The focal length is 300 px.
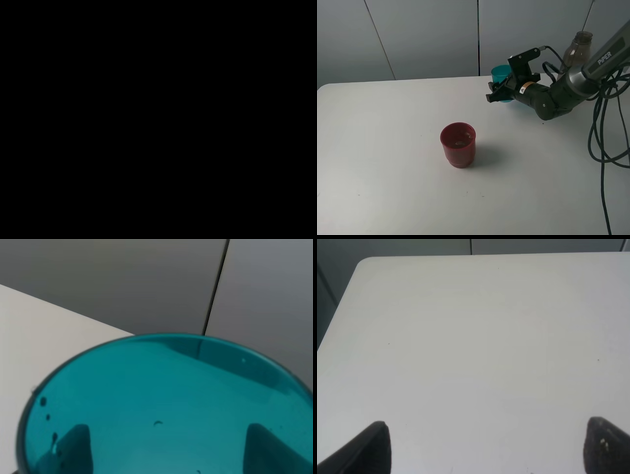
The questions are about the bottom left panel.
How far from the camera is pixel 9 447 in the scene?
22.7 cm

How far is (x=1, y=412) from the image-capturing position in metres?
0.243
